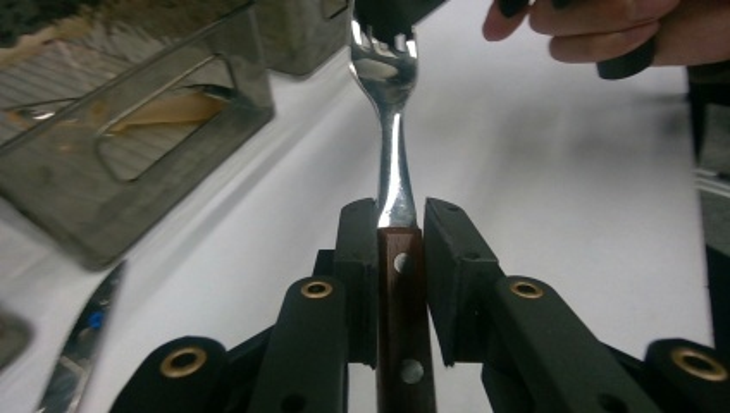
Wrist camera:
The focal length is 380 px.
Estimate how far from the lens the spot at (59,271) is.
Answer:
18.5 centimetres
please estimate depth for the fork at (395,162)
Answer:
10.8 centimetres
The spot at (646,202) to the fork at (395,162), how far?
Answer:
18.5 centimetres
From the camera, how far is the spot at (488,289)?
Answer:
7.2 centimetres
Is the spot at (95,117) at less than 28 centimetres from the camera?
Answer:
yes
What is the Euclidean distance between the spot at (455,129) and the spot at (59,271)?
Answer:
24.0 centimetres
